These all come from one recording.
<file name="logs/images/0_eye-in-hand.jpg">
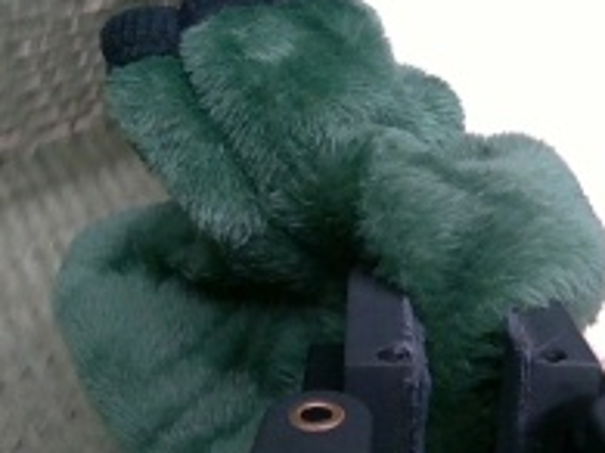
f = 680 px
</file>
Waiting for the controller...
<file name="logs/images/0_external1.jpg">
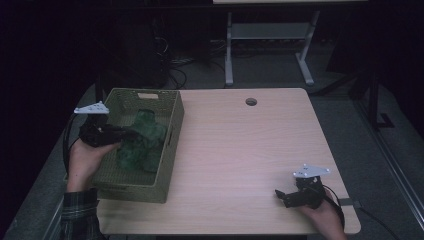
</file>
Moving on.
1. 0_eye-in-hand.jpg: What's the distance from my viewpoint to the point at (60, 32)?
12.6 inches
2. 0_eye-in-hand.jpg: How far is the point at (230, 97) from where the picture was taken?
4.8 inches
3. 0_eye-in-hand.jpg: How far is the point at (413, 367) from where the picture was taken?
3.1 inches
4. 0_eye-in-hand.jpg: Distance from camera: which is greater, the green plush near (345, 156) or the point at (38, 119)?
the point at (38, 119)
